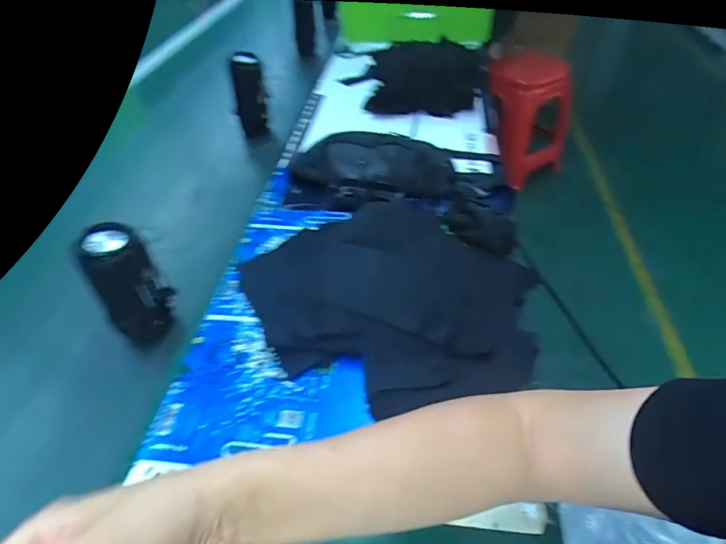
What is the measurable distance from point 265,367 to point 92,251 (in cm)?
20.6

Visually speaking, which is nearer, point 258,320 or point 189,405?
point 189,405

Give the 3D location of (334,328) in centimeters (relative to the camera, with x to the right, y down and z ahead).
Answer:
(-3.1, 6.0, 45.4)

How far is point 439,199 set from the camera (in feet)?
2.077

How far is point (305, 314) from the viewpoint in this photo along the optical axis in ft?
1.557

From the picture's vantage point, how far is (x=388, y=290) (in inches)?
18.25

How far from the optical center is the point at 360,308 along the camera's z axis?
1.490 feet

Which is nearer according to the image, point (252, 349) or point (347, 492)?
point (347, 492)

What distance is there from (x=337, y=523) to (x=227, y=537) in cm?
6.5

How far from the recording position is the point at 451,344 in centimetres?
44.1

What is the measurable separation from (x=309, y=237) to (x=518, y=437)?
1.206 ft

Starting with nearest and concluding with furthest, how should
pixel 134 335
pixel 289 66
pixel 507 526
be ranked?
pixel 507 526, pixel 134 335, pixel 289 66

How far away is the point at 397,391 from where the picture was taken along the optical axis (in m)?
0.427

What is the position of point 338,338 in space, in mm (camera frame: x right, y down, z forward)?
(-26, 71, 453)

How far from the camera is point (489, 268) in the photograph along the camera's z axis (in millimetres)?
528

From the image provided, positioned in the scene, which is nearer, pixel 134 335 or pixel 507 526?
pixel 507 526

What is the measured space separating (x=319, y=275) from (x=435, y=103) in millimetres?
625

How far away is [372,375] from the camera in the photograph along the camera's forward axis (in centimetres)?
44.3

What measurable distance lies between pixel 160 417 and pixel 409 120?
64.1 cm

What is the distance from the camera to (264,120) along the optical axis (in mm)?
783

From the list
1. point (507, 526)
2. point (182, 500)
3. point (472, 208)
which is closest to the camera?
point (182, 500)

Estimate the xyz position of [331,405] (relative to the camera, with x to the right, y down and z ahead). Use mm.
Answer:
(-32, 136, 432)

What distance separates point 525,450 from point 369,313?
21.4 cm
